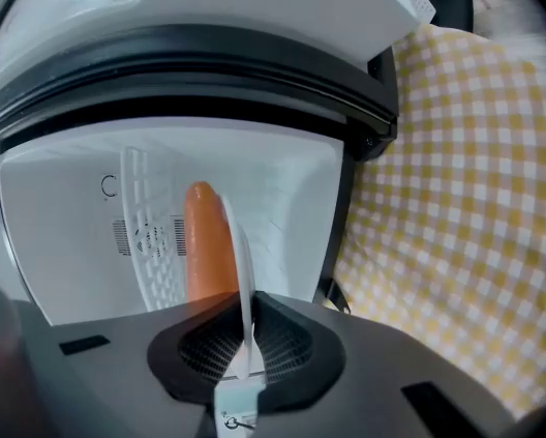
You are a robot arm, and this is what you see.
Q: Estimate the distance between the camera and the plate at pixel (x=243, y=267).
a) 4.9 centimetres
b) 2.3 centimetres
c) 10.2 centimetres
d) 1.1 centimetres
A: c
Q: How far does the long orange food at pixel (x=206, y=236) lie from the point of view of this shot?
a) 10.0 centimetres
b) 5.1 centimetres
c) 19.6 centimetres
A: a
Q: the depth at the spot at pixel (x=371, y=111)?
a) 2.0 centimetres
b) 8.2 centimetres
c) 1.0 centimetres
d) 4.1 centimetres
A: b
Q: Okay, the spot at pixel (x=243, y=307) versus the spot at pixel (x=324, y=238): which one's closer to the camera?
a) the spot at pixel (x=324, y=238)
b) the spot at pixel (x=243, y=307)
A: b
